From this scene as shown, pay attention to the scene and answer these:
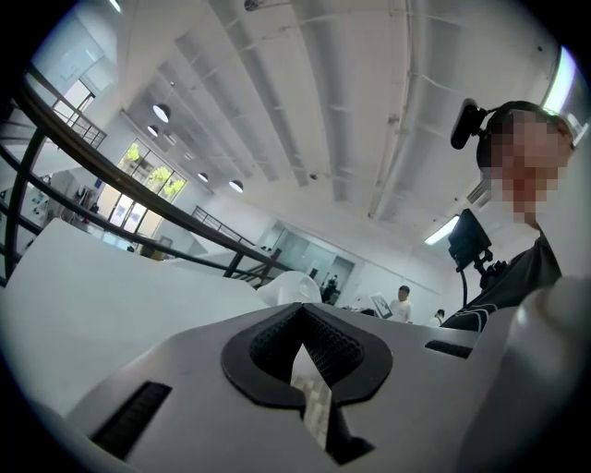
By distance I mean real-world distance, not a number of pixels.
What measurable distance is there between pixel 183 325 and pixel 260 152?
6.177 m

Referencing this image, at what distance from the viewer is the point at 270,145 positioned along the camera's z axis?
175.20 inches

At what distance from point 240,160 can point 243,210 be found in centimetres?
242.8

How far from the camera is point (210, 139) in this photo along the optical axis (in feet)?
15.995

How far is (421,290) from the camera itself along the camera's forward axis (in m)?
3.348

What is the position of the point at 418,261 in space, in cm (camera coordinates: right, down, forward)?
(386.5, 82.9, 370.5)

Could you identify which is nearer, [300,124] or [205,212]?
[300,124]

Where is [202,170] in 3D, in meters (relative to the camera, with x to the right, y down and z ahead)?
(-5.329, -3.626, 6.317)

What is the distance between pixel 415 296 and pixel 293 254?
5292 mm

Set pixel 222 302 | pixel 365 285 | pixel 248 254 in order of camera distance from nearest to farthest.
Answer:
pixel 222 302
pixel 248 254
pixel 365 285

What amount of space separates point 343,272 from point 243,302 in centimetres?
592.2

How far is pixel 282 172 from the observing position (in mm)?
5735

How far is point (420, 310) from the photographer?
10.227ft

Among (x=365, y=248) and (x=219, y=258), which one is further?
(x=365, y=248)

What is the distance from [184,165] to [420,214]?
1018.3cm

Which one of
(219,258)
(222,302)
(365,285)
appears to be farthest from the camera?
(365,285)

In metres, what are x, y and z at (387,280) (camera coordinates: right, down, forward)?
(2.724, 1.372, 3.840)

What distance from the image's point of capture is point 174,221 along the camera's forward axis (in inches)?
26.03

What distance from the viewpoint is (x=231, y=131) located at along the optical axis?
4.220m

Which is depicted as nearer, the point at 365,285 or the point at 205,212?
the point at 365,285

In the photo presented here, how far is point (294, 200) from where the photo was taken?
5898 mm

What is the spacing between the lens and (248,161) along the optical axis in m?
5.680

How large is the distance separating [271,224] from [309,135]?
3.726 metres
